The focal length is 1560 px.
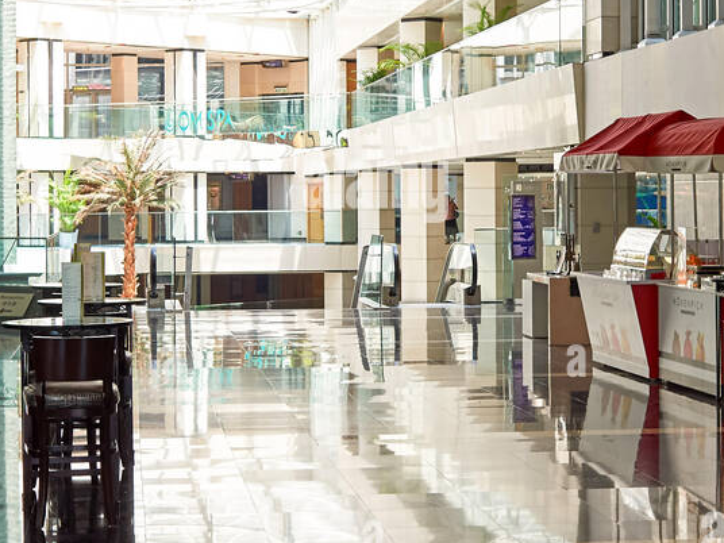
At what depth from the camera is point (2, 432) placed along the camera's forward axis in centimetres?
1120

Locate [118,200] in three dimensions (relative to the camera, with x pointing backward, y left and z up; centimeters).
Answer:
(-3253, 507, 148)

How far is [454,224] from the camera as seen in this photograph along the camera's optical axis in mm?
35597

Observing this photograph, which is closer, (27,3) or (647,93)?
(647,93)

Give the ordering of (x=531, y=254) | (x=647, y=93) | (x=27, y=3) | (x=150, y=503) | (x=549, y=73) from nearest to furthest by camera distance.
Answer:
(x=150, y=503), (x=647, y=93), (x=549, y=73), (x=531, y=254), (x=27, y=3)

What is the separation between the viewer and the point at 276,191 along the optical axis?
5090cm

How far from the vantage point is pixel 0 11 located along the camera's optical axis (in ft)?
68.0

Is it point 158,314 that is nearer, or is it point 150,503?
point 150,503

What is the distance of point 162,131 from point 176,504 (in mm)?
34907

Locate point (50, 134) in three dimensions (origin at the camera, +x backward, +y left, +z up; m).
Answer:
(-45.25, 9.01, 3.97)

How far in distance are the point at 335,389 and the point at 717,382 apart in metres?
3.44

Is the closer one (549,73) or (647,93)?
(647,93)

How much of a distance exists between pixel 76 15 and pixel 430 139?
934 inches

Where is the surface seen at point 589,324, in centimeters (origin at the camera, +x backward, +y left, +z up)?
(-1646, -240, -56)

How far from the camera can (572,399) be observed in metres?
13.3

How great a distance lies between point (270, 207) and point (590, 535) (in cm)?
4513

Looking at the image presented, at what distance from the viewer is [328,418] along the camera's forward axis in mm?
12152

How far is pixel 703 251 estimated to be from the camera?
16.7 m

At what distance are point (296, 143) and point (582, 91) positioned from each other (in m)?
23.2

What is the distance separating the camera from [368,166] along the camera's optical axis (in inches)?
1446

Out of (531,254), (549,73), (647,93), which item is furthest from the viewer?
(531,254)

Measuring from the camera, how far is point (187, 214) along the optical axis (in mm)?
35647

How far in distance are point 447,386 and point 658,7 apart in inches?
307
